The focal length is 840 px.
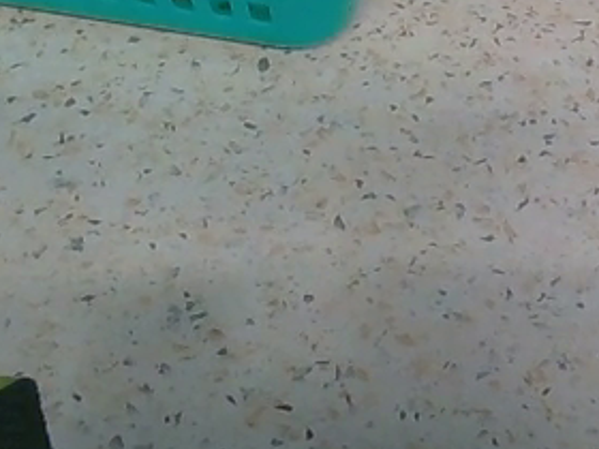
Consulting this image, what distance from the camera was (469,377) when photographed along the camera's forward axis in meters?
0.177

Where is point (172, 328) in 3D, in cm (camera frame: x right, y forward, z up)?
(-2.7, 18.9, -2.2)

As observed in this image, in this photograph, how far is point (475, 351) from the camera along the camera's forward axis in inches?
7.11

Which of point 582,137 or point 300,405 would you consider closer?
point 300,405

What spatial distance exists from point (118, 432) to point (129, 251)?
4.3 cm

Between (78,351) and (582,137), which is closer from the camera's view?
(78,351)

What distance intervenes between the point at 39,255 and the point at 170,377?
45 mm

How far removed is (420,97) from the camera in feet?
0.732

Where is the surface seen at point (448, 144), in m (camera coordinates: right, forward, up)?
(0.039, 0.213, 0.021)

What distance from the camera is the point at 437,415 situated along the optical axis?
0.174 m

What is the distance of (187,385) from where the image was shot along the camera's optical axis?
182mm

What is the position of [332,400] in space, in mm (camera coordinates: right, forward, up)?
(7, 177, -36)

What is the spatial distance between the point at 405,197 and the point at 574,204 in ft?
0.138

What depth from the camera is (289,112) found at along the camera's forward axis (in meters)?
0.223

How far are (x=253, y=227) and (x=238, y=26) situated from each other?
2.28 inches

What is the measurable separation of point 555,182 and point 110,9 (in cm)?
12.9

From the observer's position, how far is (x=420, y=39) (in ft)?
0.773

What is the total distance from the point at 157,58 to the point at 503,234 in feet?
0.355

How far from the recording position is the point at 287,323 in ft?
0.616

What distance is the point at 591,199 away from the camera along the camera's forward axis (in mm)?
200

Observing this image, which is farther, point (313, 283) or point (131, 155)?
point (131, 155)
